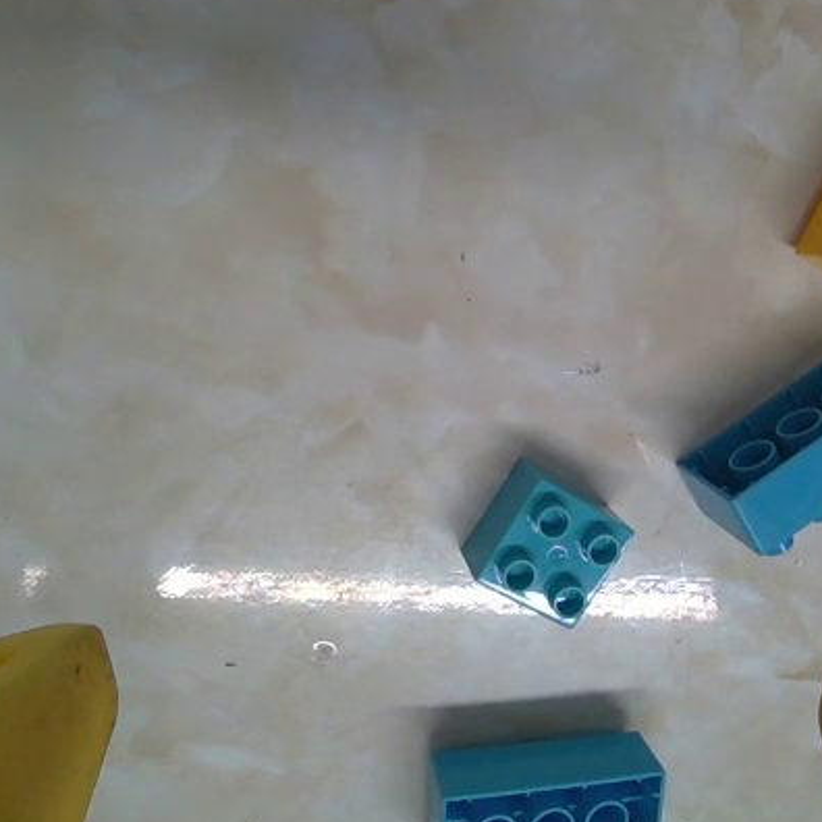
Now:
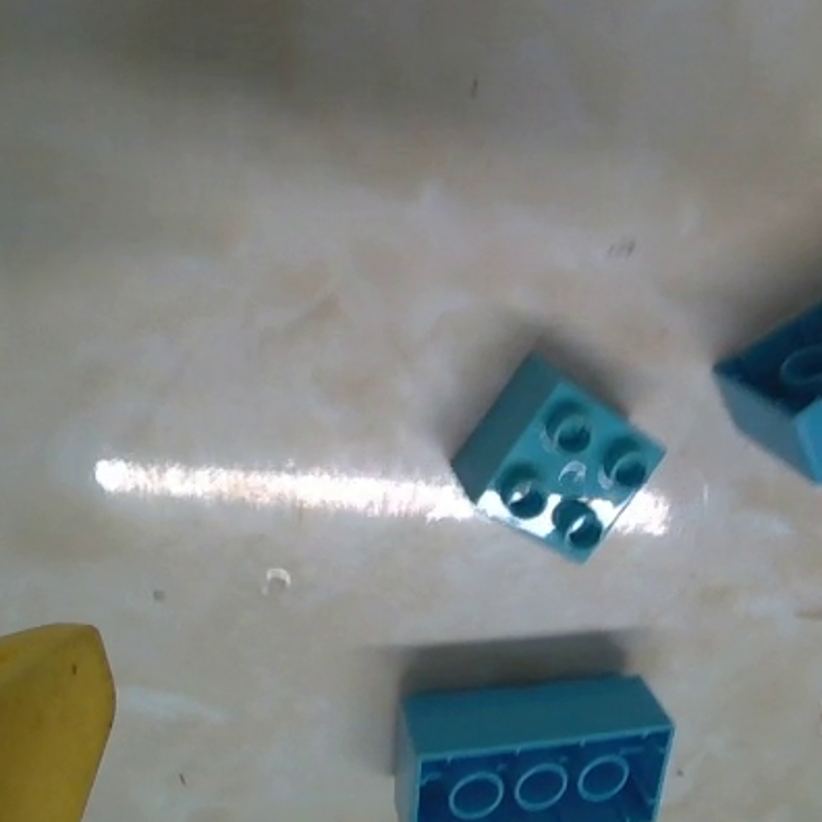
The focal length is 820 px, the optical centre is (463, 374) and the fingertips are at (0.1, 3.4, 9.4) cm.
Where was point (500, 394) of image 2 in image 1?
[498, 490]
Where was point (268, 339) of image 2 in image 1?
[312, 455]
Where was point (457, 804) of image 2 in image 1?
out of view
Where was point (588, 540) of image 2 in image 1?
[573, 608]
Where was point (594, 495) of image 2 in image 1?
[577, 570]
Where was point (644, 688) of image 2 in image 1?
[640, 741]
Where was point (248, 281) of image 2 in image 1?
[295, 411]
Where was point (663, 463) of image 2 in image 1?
[633, 543]
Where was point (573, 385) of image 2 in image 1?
[552, 480]
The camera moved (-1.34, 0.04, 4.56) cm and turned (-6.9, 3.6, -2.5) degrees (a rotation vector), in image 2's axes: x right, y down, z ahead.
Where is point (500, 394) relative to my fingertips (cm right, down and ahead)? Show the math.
Match in image 1: (498, 490)
Lens distortion: small
Corrected for the turn = (498, 490) rotated by (6.9, -3.6, 2.5) degrees = (443, 391)
Shift in x = 443 - 500 = -57 px
Pixels from centre = 443 - 463 = -20 px
Depth = (focal length × move right - pixels from centre × move ahead) / shift = (820 × (-1.34) - (-20) × 4.56) / (-57) = (-1098.8 - (-91.2)) / (-57) = -1007.6 / (-57) = 17.7 cm
Right of the camera = (x - centre x) × depth / focal length = (500 - 463) × 17.7 / 820 = 0.8 cm
Down from the camera = (y - centre y) × depth / focal length = (394 - 374) × 17.7 / 820 = 0.4 cm
Offset = (right, down, depth) - fingertips = (0.8, 0.4, 17.7) - (0.1, 3.4, 9.4) = (0.7, -3.0, 8.3) cm
Between the fingers? no
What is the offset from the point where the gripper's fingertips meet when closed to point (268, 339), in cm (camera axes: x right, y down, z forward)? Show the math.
Match in image 1: (312, 455)
Lens distortion: small, but the point shifts too little to triangulate reliably
Depth ≈ 16.5 cm
Right of the camera = (x - centre x) × depth / focal length = (268 - 463) × 16.5 / 820 = -3.9 cm
Down from the camera = (y - centre y) × depth / focal length = (339 - 374) × 16.5 / 820 = -0.7 cm
Offset = (right, down, depth) - fingertips = (-3.9, -0.7, 16.5) - (0.1, 3.4, 9.4) = (-4.0, -4.1, 7.1) cm
Between the fingers? no
